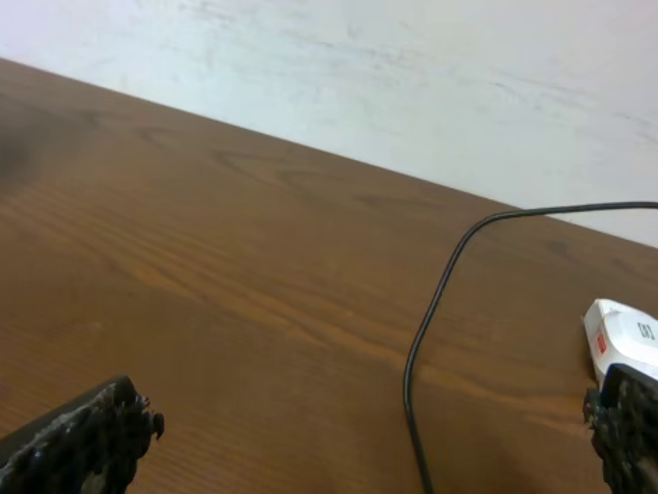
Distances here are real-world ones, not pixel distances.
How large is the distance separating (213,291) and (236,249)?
0.197 ft

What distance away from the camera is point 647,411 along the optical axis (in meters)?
0.07

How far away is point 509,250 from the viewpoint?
0.48 m

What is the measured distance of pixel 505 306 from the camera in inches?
15.55

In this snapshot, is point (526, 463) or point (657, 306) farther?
point (657, 306)

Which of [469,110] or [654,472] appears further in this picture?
[469,110]

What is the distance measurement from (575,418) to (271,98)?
1.704ft

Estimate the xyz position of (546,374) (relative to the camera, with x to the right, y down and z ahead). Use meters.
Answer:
(0.164, 0.096, 0.332)

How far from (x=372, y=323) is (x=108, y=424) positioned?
0.29 metres

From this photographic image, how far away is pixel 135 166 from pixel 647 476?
54.4 centimetres

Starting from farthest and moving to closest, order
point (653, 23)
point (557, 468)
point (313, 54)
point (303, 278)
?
point (313, 54)
point (653, 23)
point (303, 278)
point (557, 468)

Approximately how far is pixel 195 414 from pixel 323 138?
0.44m

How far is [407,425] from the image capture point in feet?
0.93

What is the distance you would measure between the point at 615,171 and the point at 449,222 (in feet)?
0.73

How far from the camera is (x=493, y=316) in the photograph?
38.2cm

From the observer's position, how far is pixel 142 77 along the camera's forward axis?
67.5cm

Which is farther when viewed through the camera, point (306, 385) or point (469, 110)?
point (469, 110)

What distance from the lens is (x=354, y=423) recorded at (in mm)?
281

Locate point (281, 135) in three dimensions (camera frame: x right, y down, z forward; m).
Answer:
(-0.066, -0.158, 0.650)

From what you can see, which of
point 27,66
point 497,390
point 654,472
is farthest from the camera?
point 27,66

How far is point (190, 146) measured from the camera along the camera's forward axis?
58.9 cm

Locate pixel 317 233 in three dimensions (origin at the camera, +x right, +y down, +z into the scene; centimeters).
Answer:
(-1.0, -1.3, 45.8)

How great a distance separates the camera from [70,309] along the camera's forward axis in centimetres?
33.5
